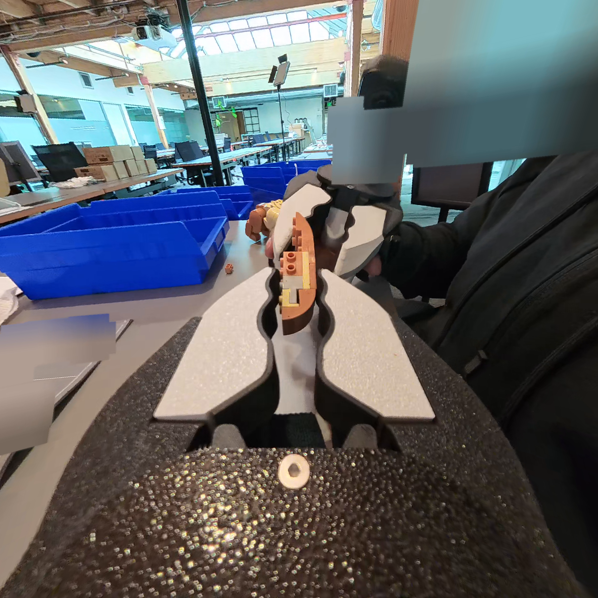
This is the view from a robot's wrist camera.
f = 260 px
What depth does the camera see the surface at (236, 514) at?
About 44mm from the camera.

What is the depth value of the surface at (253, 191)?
I'd estimate 945mm.

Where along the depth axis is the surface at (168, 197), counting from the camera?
The camera is 507mm from the surface at (168, 197).

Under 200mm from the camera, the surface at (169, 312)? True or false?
false

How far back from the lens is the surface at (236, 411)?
Around 66mm.

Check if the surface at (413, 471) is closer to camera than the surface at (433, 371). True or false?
true

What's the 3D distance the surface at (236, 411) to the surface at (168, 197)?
They're about 555mm apart.

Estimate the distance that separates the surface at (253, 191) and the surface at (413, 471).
Around 1012mm, point to point.

